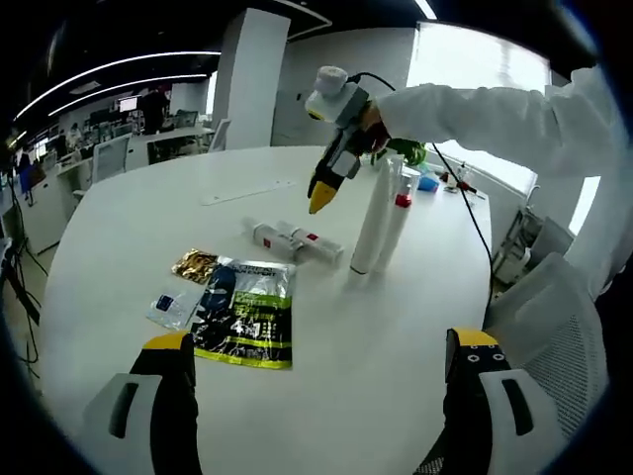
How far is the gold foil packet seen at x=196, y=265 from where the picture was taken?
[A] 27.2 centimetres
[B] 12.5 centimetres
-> A
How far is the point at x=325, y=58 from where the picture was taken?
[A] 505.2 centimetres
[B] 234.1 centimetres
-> B
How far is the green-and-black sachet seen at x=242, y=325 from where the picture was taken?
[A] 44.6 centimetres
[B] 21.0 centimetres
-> B
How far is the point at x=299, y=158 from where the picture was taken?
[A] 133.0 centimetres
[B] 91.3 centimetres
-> B
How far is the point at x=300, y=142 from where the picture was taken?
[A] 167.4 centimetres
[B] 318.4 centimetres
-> B
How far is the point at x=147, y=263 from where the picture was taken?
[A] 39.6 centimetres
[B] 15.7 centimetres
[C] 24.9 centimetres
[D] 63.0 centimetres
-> C
